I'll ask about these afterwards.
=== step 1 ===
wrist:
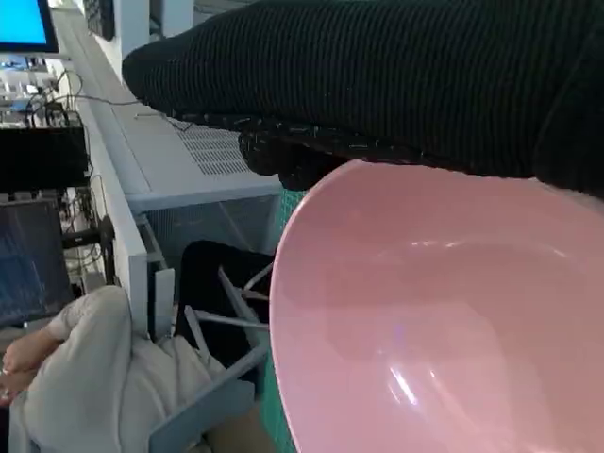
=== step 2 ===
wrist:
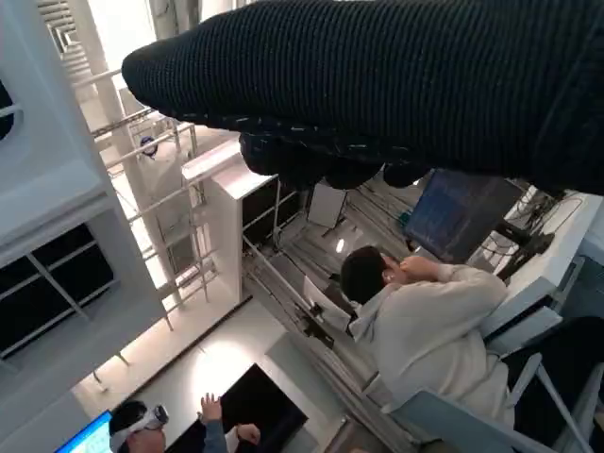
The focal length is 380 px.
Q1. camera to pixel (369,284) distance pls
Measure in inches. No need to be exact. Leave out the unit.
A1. 50

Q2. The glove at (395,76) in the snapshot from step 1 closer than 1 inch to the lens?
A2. No.

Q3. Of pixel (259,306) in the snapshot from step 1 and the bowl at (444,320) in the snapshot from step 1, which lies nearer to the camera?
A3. bowl at (444,320) in the snapshot from step 1

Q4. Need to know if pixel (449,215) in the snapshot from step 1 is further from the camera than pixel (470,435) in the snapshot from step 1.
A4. No.

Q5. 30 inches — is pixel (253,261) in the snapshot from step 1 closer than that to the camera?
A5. No.

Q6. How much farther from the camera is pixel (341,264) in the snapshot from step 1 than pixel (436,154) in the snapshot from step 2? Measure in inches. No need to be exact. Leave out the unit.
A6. 4

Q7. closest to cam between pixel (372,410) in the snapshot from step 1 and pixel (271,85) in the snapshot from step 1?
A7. pixel (271,85) in the snapshot from step 1

